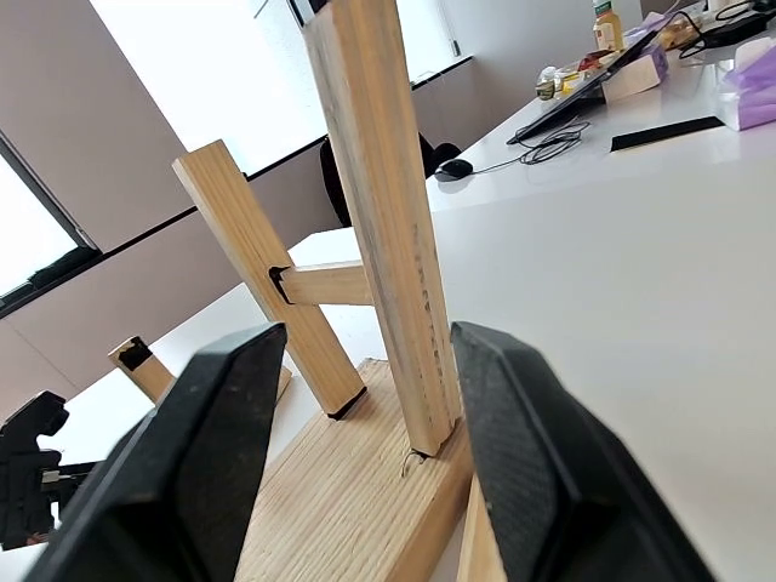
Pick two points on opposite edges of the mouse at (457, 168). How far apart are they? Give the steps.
True span ≈ 8.3 cm
Edge pixels: (436, 176), (470, 164)
Span in the image = sqrt((470 - 436)^2 + (176 - 164)^2) = 36 px
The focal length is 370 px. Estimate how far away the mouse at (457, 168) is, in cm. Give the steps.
Distance from the camera = focal length * true span / span in the image = 370 * 8.3 / 36 = 85.3 cm
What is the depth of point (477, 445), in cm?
8.6
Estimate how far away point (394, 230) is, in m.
0.153
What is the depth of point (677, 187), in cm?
38.1
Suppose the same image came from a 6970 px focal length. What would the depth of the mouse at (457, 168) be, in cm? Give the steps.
Distance from the camera = focal length * true span / span in the image = 6970 * 8.3 / 36 = 1607.0 cm
